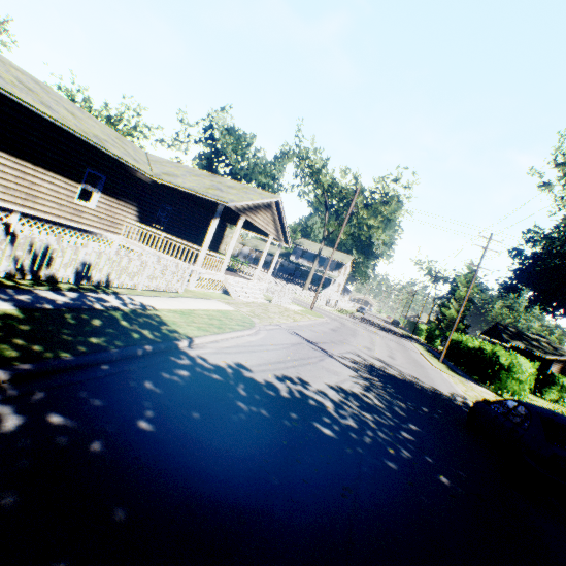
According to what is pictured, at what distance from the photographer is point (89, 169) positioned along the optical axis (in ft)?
48.7

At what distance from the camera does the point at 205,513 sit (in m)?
3.18

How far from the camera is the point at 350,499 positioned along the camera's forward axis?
4.23 meters

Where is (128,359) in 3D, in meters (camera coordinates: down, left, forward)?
(1.38, 2.77, 6.01)

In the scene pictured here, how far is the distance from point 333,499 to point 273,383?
141 inches

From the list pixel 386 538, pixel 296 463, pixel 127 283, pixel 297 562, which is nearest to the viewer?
pixel 297 562

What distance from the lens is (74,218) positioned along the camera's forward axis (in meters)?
15.1

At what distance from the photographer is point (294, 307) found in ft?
86.8

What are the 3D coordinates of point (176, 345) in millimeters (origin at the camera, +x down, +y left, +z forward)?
(1406, 2352, 7417)

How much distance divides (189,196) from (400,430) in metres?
16.3

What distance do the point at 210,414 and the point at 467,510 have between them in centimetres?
432

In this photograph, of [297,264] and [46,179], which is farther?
[297,264]

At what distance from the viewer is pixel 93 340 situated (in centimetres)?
595

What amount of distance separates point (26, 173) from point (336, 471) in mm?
14687

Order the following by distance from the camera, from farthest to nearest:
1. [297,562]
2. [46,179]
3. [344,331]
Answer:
1. [344,331]
2. [46,179]
3. [297,562]

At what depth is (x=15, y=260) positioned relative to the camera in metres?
7.77

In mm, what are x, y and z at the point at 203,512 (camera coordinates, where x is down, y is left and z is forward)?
(2229, 765, 3183)

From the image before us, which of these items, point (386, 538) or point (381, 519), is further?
point (381, 519)

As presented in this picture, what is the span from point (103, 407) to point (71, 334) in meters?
2.20

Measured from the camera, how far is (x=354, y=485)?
4.59 m

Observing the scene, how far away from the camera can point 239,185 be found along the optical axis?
2091 cm

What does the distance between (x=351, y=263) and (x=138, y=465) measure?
66.2 m

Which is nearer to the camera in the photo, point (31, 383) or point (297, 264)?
point (31, 383)
